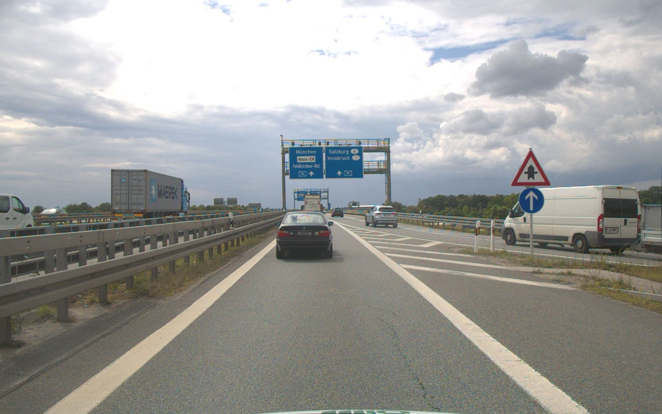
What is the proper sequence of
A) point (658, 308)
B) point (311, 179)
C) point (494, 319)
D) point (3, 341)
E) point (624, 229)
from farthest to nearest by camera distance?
point (311, 179) > point (624, 229) > point (658, 308) > point (494, 319) > point (3, 341)

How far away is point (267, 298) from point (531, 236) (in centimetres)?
1674

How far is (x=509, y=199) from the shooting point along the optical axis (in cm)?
1658

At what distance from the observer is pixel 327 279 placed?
1174cm

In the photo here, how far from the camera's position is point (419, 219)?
49871 mm

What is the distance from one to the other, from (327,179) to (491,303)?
67749 mm

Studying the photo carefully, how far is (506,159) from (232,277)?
890 centimetres

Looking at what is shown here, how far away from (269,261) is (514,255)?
8.17 m

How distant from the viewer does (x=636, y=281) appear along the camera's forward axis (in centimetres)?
1203

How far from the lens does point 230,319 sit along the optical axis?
771 cm

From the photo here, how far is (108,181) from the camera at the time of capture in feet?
125

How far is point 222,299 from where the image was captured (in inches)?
373

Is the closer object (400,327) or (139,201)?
(400,327)

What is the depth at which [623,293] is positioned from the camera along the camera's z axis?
9.56 meters

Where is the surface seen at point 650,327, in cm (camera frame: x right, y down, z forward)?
(401, 151, 711)

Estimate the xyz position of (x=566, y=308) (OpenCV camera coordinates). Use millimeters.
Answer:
(3477, 1508, 8420)

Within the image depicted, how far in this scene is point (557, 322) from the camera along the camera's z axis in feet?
24.6

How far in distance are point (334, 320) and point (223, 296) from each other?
2.88m

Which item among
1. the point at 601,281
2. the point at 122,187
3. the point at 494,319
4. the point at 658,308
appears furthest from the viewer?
the point at 122,187

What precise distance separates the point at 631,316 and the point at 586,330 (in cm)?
129

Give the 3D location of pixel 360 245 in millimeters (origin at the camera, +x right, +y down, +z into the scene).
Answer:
(968, 1586, 22314)

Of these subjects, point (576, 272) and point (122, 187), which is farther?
point (122, 187)

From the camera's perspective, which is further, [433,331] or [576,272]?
[576,272]
